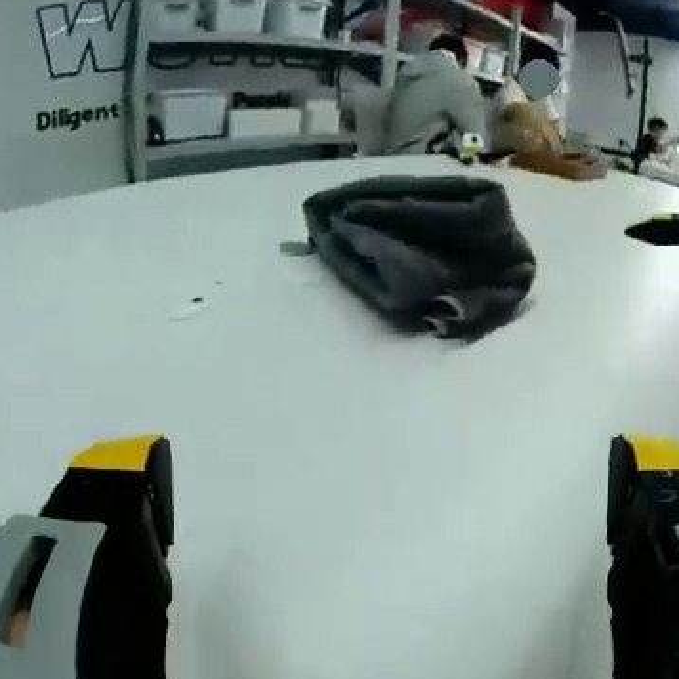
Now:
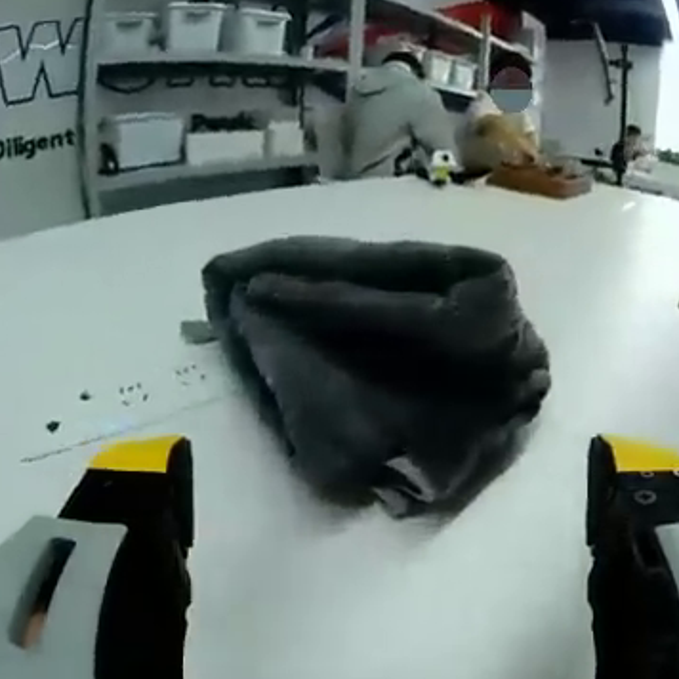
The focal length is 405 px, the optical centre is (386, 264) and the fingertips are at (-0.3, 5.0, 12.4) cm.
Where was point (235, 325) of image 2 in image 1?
[336, 234]
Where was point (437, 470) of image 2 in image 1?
[466, 300]
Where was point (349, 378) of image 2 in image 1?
[417, 251]
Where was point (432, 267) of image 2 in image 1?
[464, 187]
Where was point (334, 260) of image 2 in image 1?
[403, 188]
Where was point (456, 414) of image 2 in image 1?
[475, 275]
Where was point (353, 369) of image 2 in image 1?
[419, 245]
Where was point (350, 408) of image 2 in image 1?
[417, 268]
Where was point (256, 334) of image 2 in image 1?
[355, 234]
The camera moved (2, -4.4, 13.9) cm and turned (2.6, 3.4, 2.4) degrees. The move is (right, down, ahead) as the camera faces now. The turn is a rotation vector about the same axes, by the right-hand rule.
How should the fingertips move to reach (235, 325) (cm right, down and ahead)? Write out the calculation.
In image 1: (336, 234)
Lens distortion: too large to triangulate
Depth ≈ 22.0 cm
Right of the camera ≈ -8.7 cm
Down from the camera ≈ 3.5 cm
Offset = (right, down, depth) - fingertips = (-8.7, 3.5, 22.0) - (-0.3, 5.0, 12.4) = (-8.4, -1.5, 9.6) cm
Between the fingers? no
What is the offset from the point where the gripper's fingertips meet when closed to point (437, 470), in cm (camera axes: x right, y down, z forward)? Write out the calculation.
In image 1: (466, 300)
Lens distortion: too large to triangulate
Depth ≈ 14.6 cm
Right of the camera ≈ 2.0 cm
Down from the camera ≈ 8.2 cm
Offset = (right, down, depth) - fingertips = (2.0, 8.2, 14.6) - (-0.3, 5.0, 12.4) = (2.3, 3.2, 2.2) cm
Between the fingers? no
